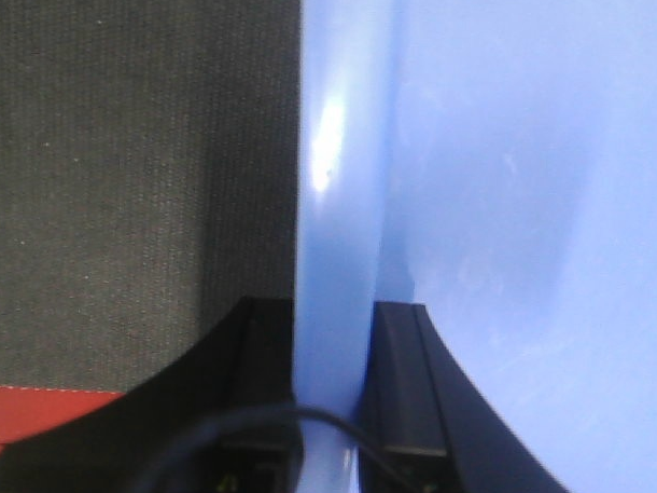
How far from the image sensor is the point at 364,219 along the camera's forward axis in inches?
3.33

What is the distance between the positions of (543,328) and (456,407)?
72 millimetres

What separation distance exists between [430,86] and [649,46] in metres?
0.05

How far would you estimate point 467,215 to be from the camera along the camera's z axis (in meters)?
0.13

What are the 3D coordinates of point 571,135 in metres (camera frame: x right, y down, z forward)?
(0.055, -0.025, 0.122)

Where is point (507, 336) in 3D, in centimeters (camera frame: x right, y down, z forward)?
(4.6, 2.3, 14.0)

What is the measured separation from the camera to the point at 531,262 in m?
0.13

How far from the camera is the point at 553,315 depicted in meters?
0.14

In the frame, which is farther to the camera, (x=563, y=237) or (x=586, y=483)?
(x=586, y=483)

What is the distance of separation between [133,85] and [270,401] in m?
0.14

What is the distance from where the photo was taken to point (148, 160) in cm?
18.5

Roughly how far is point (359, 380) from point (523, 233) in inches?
2.54

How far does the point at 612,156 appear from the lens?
12.4 centimetres

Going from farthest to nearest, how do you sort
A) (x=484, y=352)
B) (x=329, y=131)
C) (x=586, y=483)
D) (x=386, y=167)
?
(x=586, y=483)
(x=484, y=352)
(x=386, y=167)
(x=329, y=131)

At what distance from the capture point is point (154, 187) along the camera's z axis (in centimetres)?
18.8

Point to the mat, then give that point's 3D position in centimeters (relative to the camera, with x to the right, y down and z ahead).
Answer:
[127, 149], at (-7.0, -3.4, 18.4)

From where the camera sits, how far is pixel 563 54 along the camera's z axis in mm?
115

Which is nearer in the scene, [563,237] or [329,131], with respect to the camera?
[329,131]
